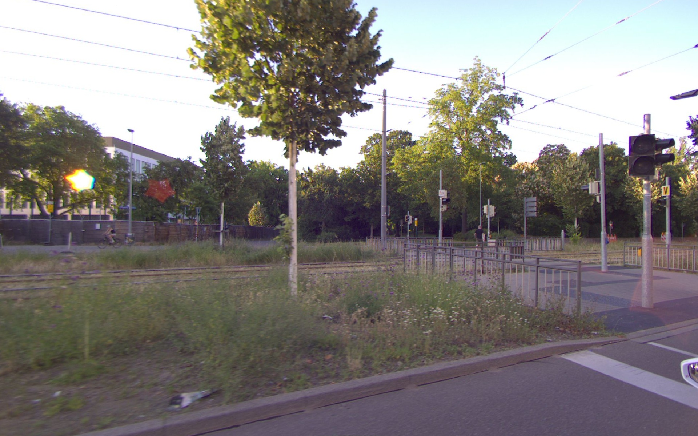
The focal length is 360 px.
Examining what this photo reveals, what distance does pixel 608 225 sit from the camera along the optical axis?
5166 centimetres

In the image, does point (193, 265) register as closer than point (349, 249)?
Yes

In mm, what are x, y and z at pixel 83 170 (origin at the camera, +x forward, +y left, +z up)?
(52038, 38955, 6971)

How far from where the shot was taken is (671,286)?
9264 millimetres

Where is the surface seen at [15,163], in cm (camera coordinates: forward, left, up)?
(4317, 4056, 659)

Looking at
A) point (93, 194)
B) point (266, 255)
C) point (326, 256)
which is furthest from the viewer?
point (93, 194)

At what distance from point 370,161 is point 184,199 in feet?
75.9

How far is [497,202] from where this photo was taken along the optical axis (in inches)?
1663

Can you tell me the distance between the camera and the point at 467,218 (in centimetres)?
6087

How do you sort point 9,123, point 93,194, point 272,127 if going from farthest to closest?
point 93,194 > point 9,123 > point 272,127

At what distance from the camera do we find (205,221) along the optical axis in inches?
1952

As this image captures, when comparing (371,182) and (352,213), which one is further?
(352,213)

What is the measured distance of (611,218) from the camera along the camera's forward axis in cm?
5152

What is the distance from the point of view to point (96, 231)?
31.8 m

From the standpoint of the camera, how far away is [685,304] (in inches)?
277

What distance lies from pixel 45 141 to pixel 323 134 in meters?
58.3

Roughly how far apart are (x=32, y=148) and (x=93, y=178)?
780 cm

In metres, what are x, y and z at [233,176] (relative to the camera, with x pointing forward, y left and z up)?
(16.94, 5.59, 2.02)

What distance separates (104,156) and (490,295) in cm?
6703

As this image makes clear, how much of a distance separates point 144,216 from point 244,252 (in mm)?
24055

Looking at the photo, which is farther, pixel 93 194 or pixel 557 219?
pixel 93 194

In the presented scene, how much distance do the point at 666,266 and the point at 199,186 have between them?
147 ft

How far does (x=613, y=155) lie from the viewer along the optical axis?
48343 millimetres
